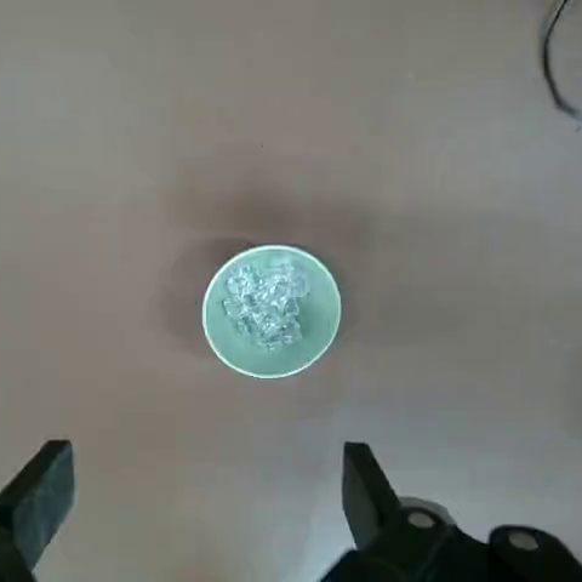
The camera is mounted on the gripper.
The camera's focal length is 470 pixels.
Question: Would you say the small green bowl near (x=273, y=313) is less than 10 centimeters from the gripper's fingertips? True or false?
Answer: false

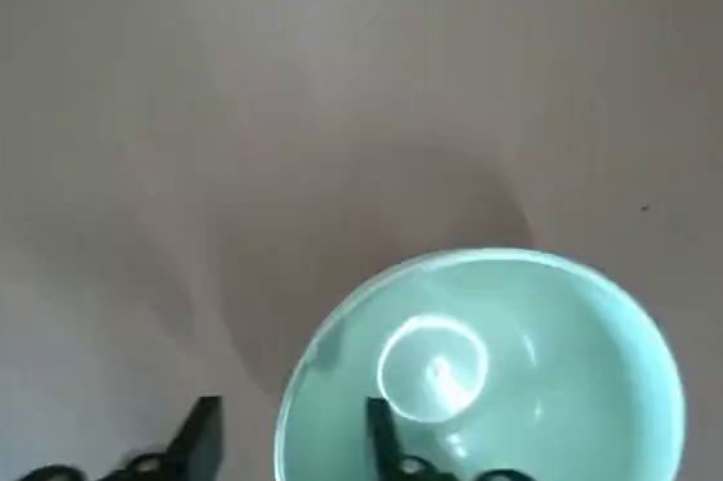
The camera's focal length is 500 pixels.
Question: Would you say the small green bowl near (x=523, y=368) is less than 6.3 centimeters from the gripper's fingertips? True or false?
Answer: false

